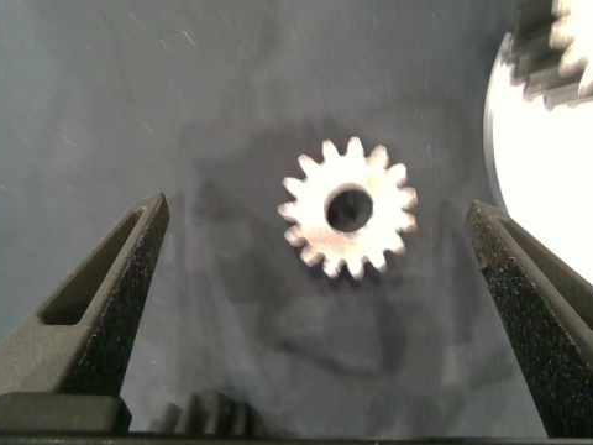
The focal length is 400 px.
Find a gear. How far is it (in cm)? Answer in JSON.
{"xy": [351, 173], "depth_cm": 12.2}
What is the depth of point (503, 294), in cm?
10.3
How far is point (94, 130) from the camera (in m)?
0.143
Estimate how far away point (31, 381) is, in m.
0.065
